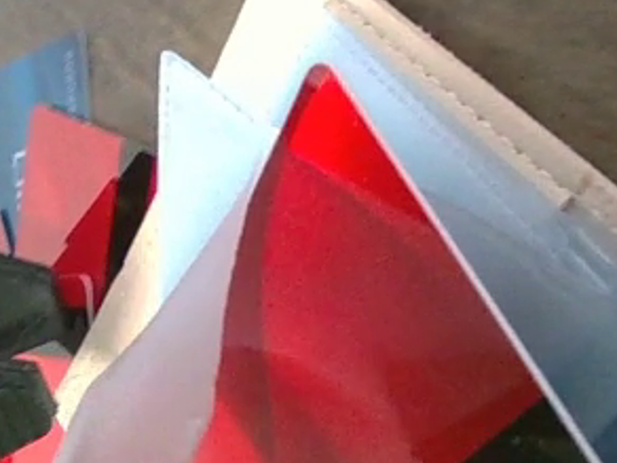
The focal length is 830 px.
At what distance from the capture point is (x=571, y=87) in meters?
0.094

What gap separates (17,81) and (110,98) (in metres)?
0.041

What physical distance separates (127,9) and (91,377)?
0.071 metres

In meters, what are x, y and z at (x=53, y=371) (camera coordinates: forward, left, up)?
(0.169, 0.054, -0.030)

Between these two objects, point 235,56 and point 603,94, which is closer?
point 603,94

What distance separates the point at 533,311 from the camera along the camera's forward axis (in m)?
0.091

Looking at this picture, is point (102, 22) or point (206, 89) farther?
point (102, 22)

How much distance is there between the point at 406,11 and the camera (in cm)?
11.0

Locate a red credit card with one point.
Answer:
(389, 390)

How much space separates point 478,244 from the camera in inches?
3.69

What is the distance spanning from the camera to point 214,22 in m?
0.137

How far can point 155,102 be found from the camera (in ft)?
0.492

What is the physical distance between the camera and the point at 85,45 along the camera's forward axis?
6.53 inches

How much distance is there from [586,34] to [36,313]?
0.111m

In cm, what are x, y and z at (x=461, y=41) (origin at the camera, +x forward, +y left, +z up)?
(10.4, -1.8, 2.3)

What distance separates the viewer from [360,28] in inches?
4.39
